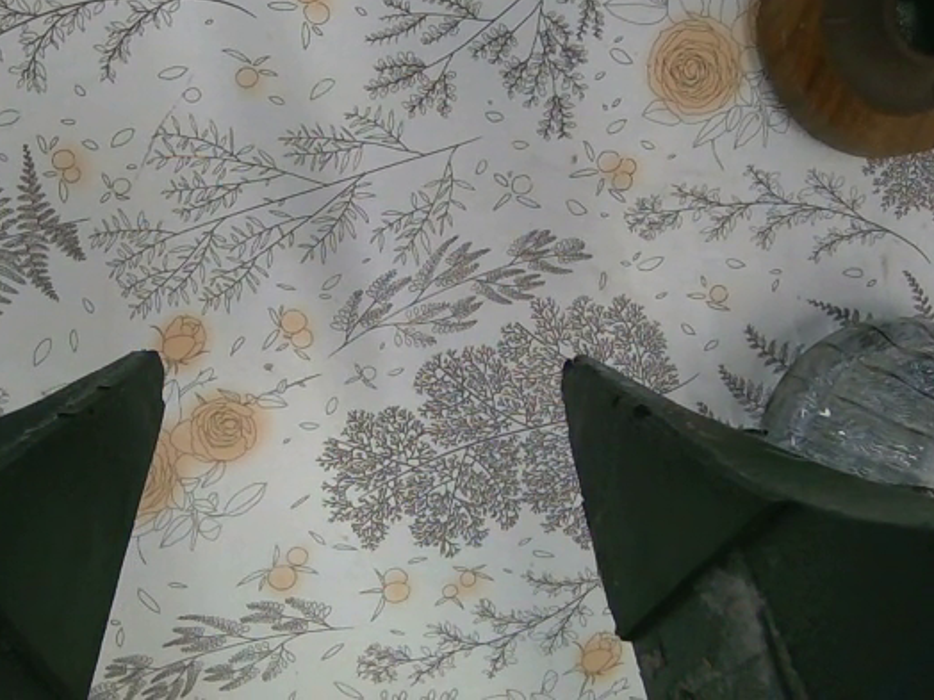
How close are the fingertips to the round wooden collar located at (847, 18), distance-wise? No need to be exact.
about 25 centimeters
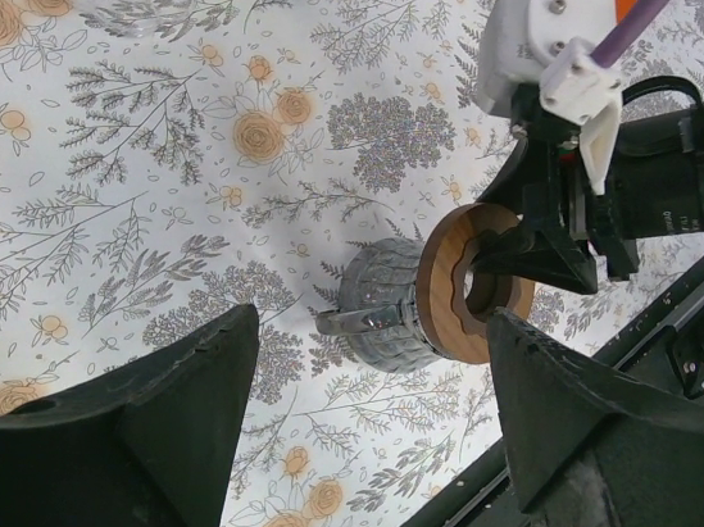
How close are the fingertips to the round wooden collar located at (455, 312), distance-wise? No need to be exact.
about 16 centimeters
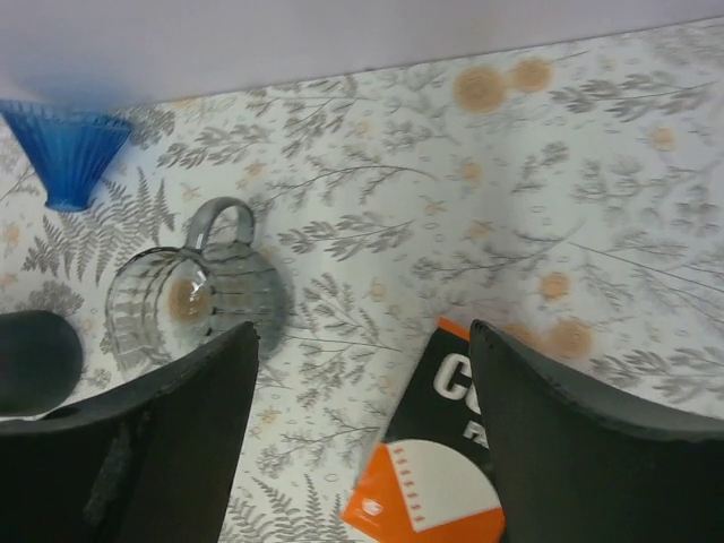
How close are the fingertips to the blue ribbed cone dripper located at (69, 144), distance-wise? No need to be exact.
about 34 centimeters
